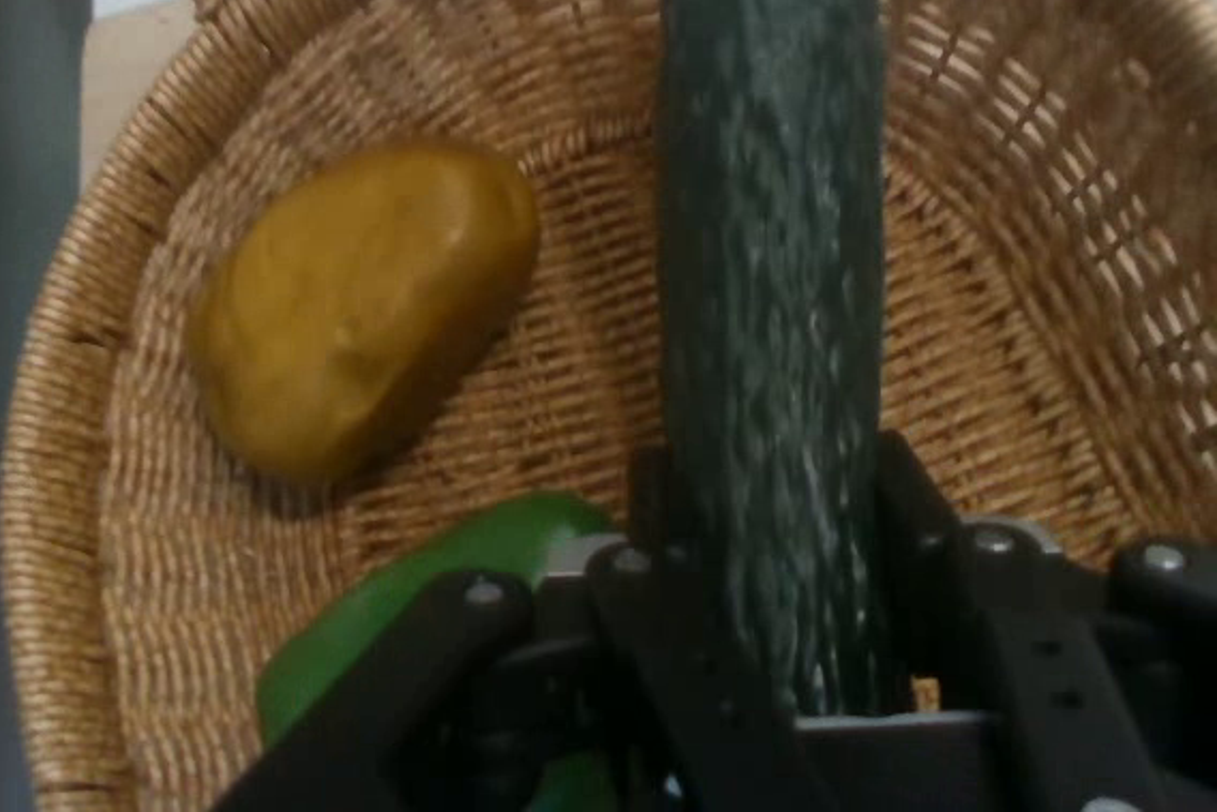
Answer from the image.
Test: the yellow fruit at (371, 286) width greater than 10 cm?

No.

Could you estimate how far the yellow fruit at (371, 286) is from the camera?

About 28.9 cm.

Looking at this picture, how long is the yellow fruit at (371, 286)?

Roughly 9.0 cm at its longest.

